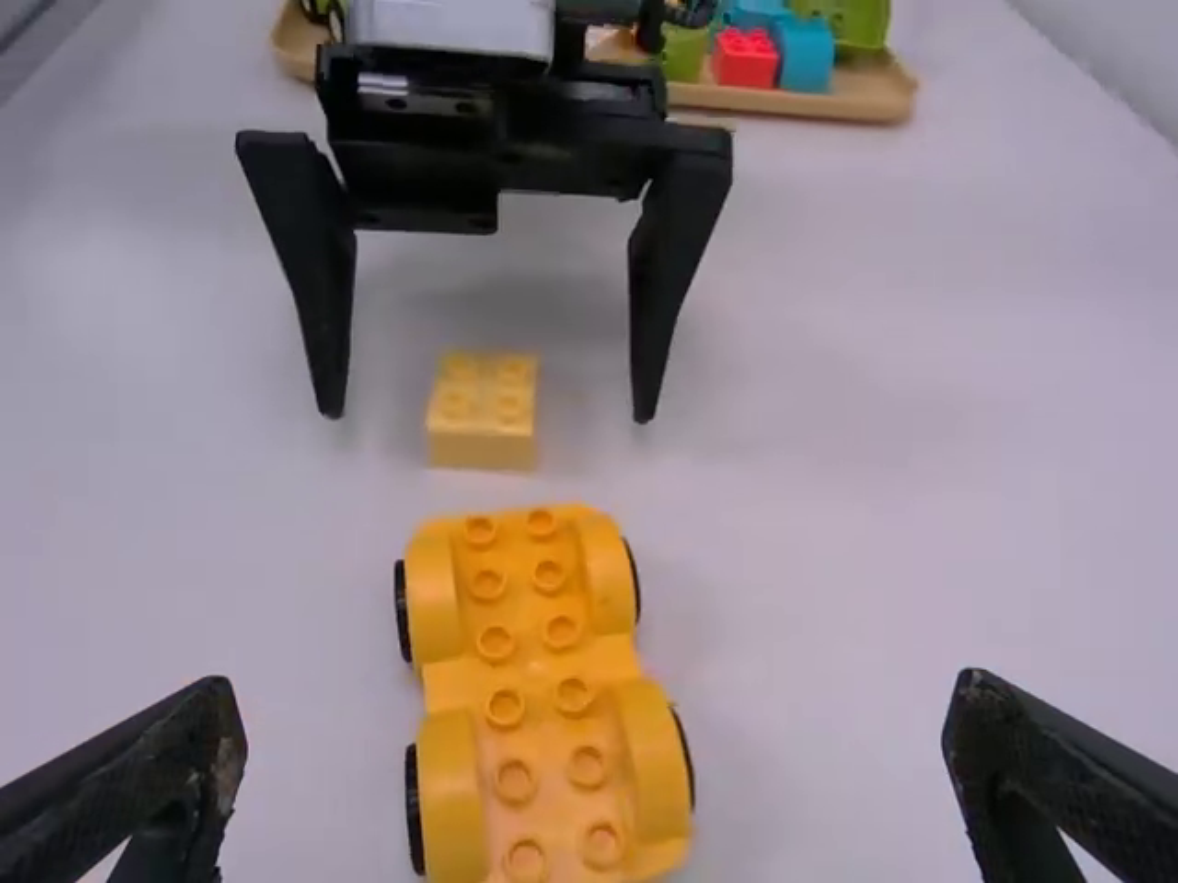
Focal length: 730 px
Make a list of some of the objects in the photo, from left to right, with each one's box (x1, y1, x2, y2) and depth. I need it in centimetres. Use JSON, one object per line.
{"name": "wooden tray", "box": [271, 0, 917, 123], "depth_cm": 44.2}
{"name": "yellow toy car base", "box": [396, 506, 694, 883], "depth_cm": 15.6}
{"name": "yellow toy brick", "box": [425, 351, 537, 471], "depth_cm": 22.3}
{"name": "red toy brick", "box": [712, 28, 780, 88], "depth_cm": 41.4}
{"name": "blue toy brick", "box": [769, 17, 836, 94], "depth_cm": 41.9}

